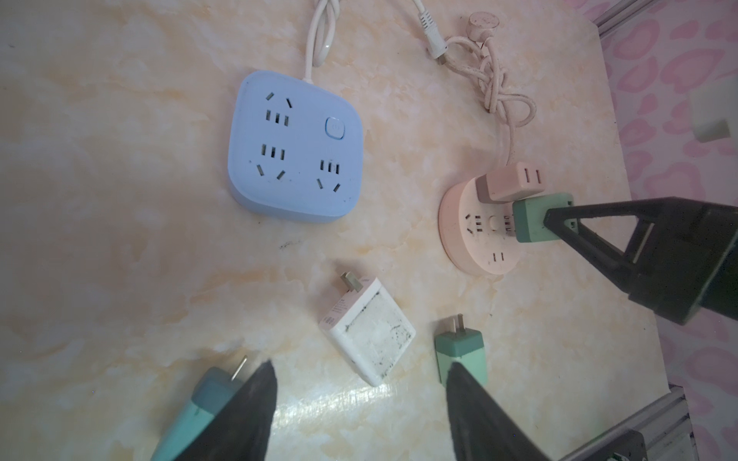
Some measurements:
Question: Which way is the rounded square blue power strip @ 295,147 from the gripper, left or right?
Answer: left

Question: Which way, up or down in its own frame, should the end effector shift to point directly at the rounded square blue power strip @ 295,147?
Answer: up

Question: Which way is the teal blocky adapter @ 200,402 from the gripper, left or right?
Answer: left

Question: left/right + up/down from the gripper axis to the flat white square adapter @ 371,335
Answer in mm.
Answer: 8 millimetres right / 63 millimetres down

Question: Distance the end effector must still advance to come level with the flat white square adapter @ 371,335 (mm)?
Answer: ~74 millimetres

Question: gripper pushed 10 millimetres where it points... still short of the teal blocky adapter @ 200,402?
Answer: yes

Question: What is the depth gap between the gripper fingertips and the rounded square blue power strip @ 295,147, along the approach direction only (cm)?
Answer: ~13.1 centimetres

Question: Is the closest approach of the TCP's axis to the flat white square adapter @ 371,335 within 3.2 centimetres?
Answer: no

